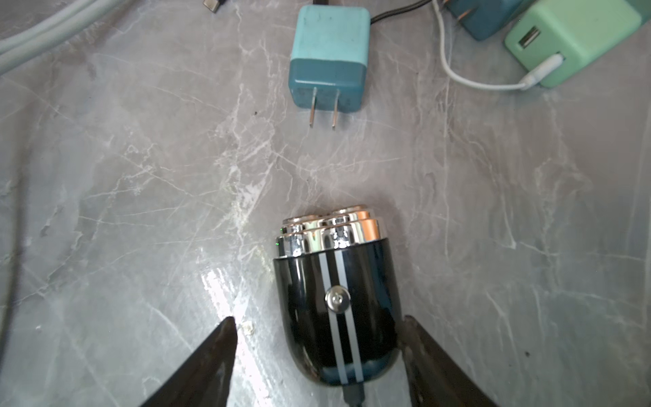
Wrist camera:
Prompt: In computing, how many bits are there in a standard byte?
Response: Eight bits.

Prompt: What 3D move, in the hand's own frame, puts the fingertips on the teal charger at [329, 53] (cm)? Round it.
Response: 0 to the right, 10 up and 8 forward

Prompt: What is the depth value of the electric shaver at [338, 299] (cm)? Round it. Leave out the unit.
Response: 10

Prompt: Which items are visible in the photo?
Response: An electric shaver, power adapters, cables, gripper fingers and a grey marbled surface.

Prompt: Where do I need to move, side to side and up and down, to be pointing at the electric shaver at [338, 299] (cm)? Round it.
Response: 1 to the right and 1 up

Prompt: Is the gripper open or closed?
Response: It is open.

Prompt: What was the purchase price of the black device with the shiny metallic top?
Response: The price cannot be determined from the photo.

